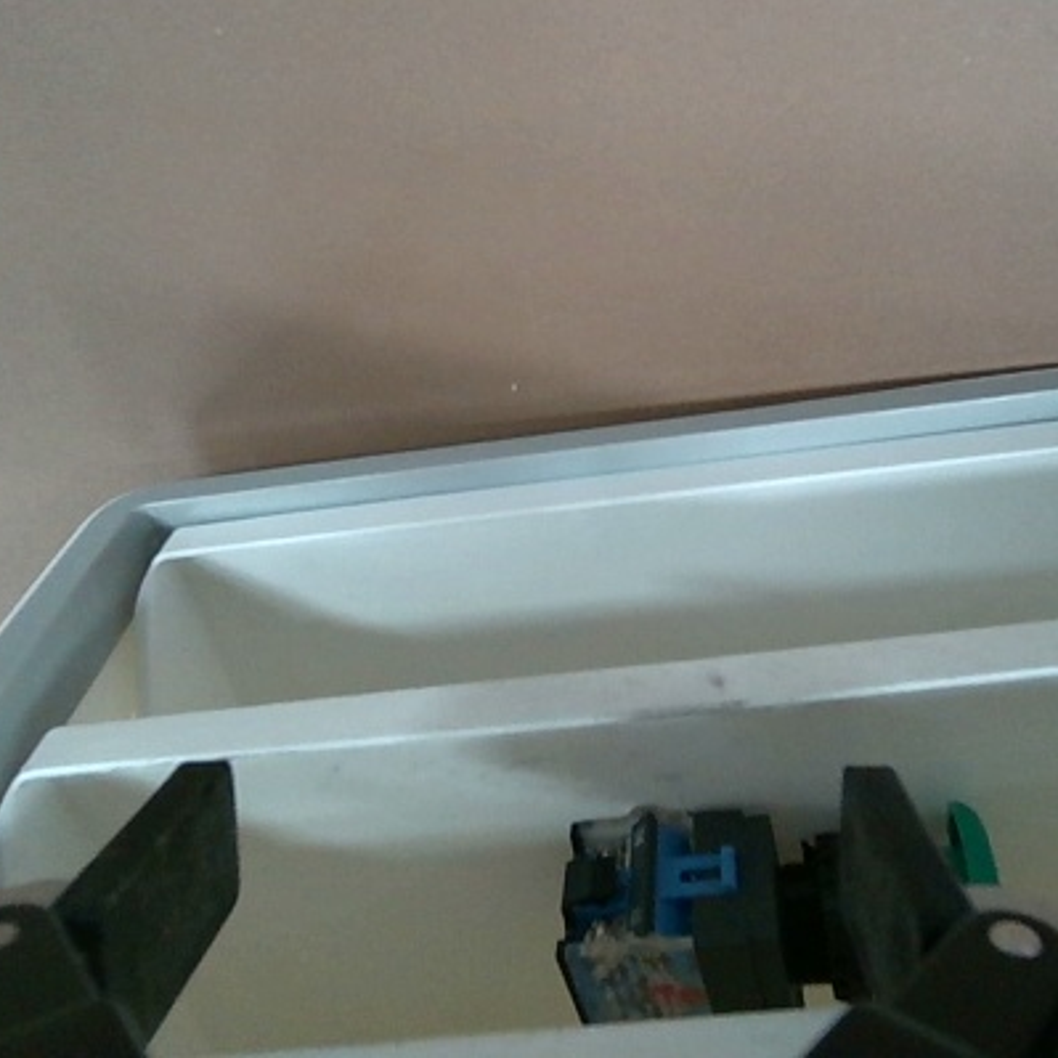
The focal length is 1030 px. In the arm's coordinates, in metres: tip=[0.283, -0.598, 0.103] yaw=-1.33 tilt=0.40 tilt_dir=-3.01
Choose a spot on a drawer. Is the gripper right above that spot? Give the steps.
Drawer: pixel (706, 714)
Where the gripper would land: (550, 738)
Error right in the picture ≈ 0.027 m
Error up in the picture ≈ 0.005 m
Picture right, in the arm's axes = (cos(yaw), sin(yaw)) = (cos(-1.33), sin(-1.33)) = (0.238, -0.971)
Picture up, in the arm's axes = (-sin(yaw), cos(yaw)) = (0.971, 0.238)
Move = error right × picture right + error up × picture up = 0.027 × (0.238, -0.971) + 0.005 × (0.971, 0.238) = (0.011, -0.025) m
New position = tip + move = (0.283, -0.598) + (0.011, -0.025) = (0.294, -0.623) m
Length of the move = √(0.011² + (-0.025)²) = 0.027 m
Lined up (within 0.02 m)? 0.027 ≥ 0.02, so no
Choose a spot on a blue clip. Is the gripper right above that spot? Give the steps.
Blue clip: pixel (682, 918)
Where the gripper would land: (550, 738)
Error right in the picture ≈ 0.023 m
Error up in the picture ≈ -0.031 m
Picture right, in the arm's axes = (cos(yaw), sin(yaw)) = (cos(-1.33), sin(-1.33)) = (0.238, -0.971)
Picture up, in the arm's axes = (-sin(yaw), cos(yaw)) = (0.971, 0.238)
Move = error right × picture right + error up × picture up = 0.023 × (0.238, -0.971) + (-0.031) × (0.971, 0.238) = (-0.025, -0.030) m
New position = tip + move = (0.283, -0.598) + (-0.025, -0.030) = (0.258, -0.628) m
Length of the move = √((-0.025)² + (-0.030)²) = 0.039 m
Lined up (within 0.02 m)? 0.039 ≥ 0.02, so no
